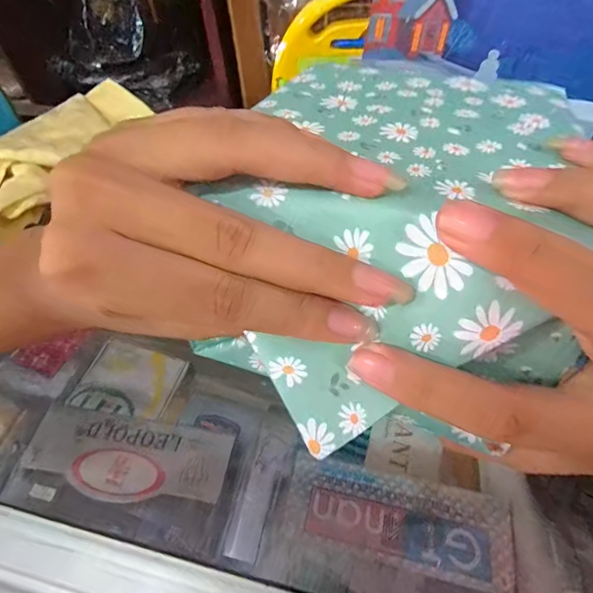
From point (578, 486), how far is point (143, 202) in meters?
0.37

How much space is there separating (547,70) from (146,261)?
0.45 m

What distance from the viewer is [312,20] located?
498 mm

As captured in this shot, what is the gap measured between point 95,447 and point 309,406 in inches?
10.63

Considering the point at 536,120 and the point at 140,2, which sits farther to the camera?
the point at 140,2

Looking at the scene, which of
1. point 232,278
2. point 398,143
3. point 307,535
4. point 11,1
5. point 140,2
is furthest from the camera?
point 140,2

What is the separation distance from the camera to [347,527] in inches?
11.19

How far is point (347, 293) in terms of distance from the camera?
0.11 m

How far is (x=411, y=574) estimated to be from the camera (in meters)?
0.26

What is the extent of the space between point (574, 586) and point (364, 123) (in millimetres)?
341

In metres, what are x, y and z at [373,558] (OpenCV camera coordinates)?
(0.055, 0.186, 0.272)

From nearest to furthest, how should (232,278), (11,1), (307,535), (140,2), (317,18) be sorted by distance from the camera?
(232,278)
(307,535)
(317,18)
(11,1)
(140,2)

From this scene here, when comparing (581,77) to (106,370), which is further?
(106,370)

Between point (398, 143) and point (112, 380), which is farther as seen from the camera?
point (112, 380)

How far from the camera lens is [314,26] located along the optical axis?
1.650 ft

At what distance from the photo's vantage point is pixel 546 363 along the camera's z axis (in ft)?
0.40

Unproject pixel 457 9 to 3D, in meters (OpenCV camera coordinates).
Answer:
(0.152, -0.271, 0.360)

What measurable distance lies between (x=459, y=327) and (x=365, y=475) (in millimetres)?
234

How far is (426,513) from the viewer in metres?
0.29

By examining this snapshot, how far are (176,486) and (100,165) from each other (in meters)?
0.27

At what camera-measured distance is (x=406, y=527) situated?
0.28 m

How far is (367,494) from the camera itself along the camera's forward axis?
298 millimetres

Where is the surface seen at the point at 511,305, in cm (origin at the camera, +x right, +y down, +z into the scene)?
(6.0, 0.2, 10.8)
